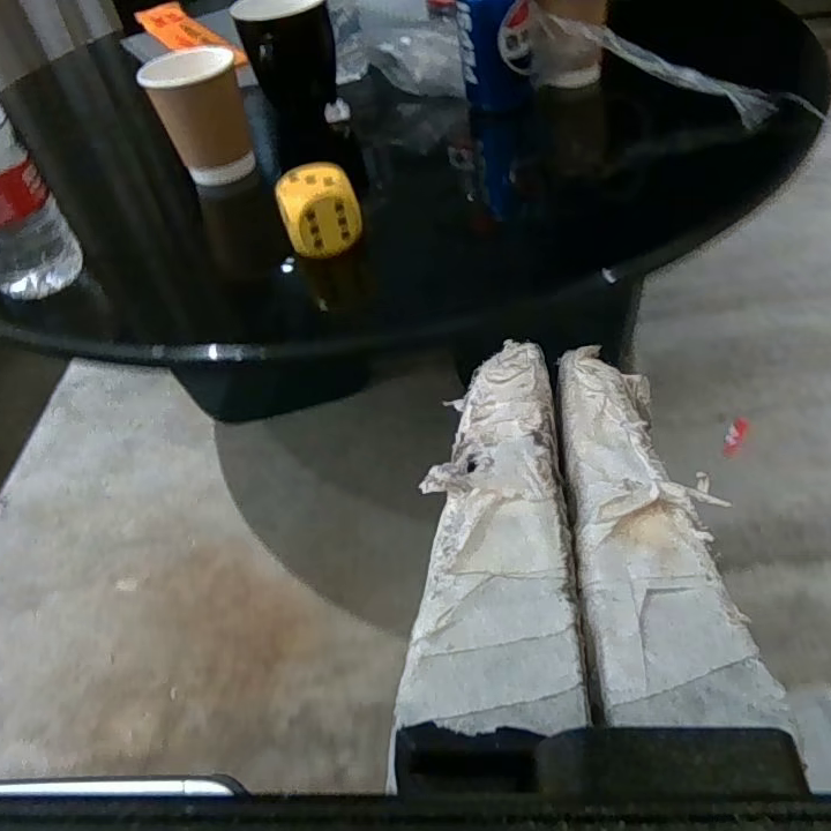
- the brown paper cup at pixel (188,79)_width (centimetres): 6
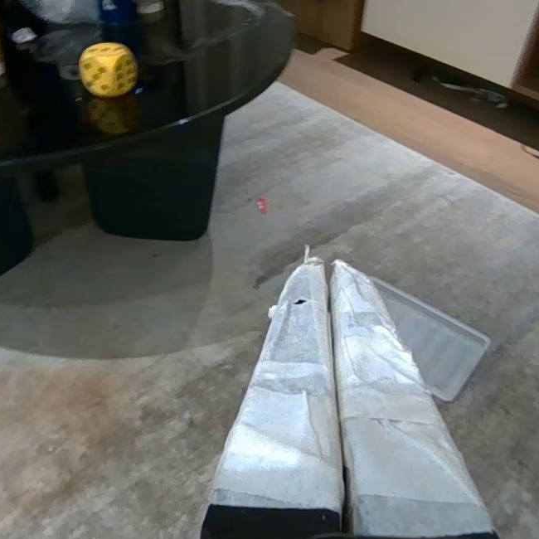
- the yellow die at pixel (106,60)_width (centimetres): 7
